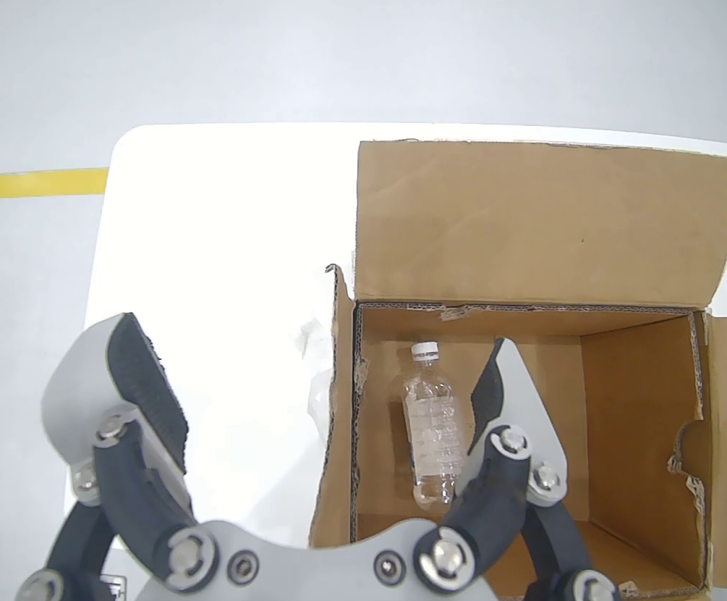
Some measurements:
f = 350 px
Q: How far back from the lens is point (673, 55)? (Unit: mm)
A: Roughly 1359 millimetres.
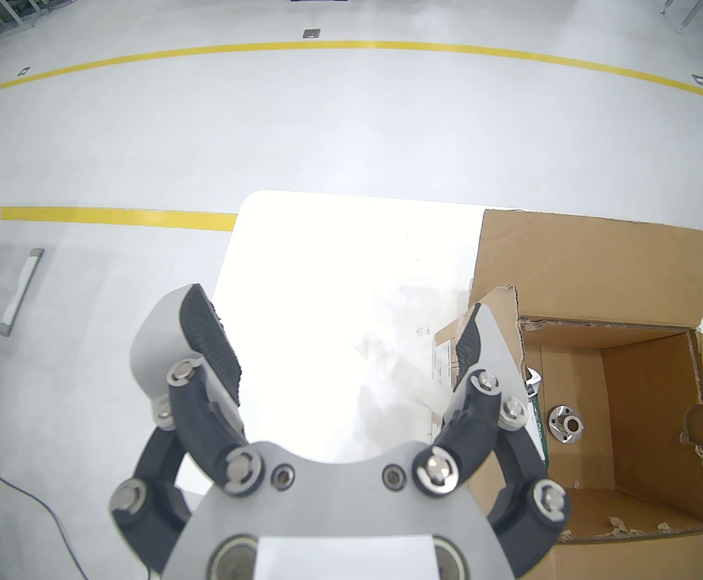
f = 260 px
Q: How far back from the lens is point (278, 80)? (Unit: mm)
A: Roughly 1572 millimetres.
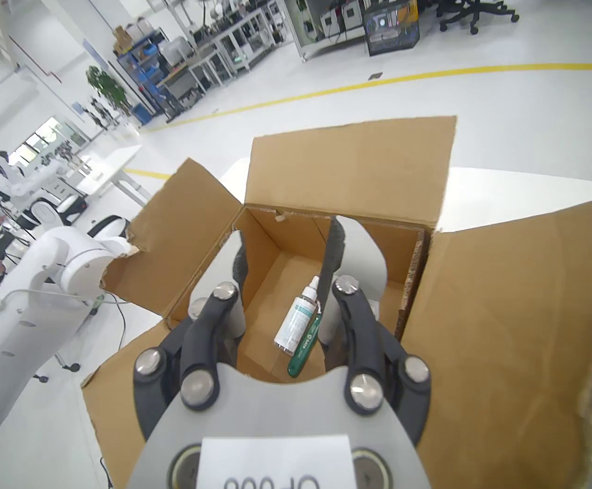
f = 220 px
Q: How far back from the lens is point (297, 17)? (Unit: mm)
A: Roughly 2642 millimetres.
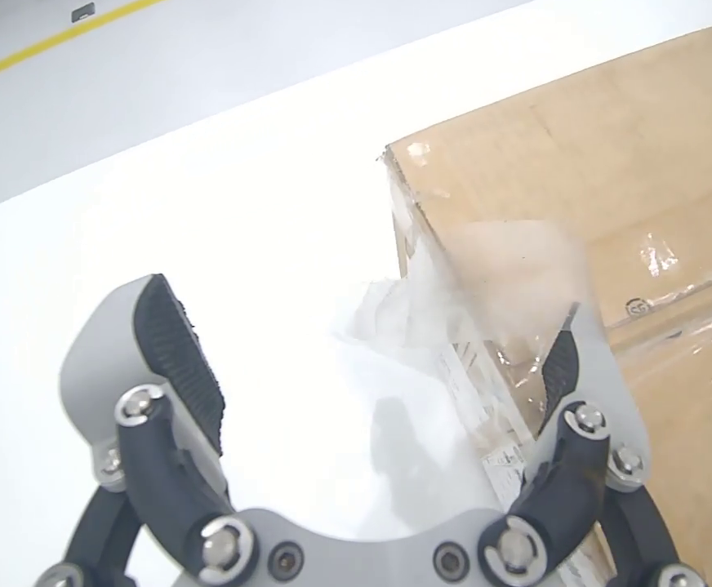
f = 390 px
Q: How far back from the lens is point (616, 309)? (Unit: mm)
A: Roughly 134 millimetres.
